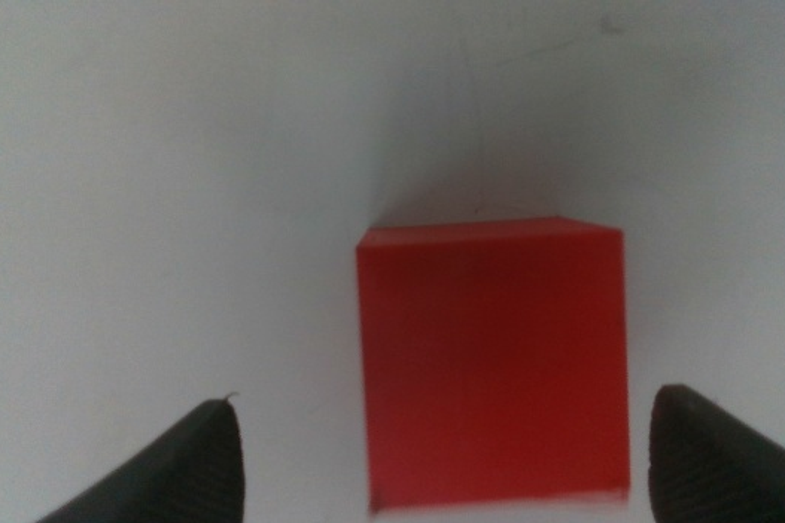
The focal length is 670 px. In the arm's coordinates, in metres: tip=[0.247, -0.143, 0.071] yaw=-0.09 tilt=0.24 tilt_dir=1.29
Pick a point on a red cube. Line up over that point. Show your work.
Red cube: pixel (493, 358)
Going straight down, the gripper lands at: (452, 424)
Gap right in the picture ≈ 0.008 m
Gap up in the picture ≈ 0.012 m
Picture right, in the arm's axes = (cos(yaw), sin(yaw)) = (cos(-0.09), sin(-0.09)) = (0.996, -0.090)
Picture up, in the arm's axes = (-sin(yaw), cos(yaw)) = (0.090, 0.996)
Move = gap right × picture right + gap up × picture up = 0.008 × (0.996, -0.090) + 0.012 × (0.090, 0.996) = (0.009, 0.011) m
Goal = tip + move = (0.247, -0.143) + (0.009, 0.011) = (0.256, -0.132) m
Length of the move = √(0.009² + 0.011²) = 0.014 m
Lined up already (within 0.02 m)? 0.014 < 0.02, so yes
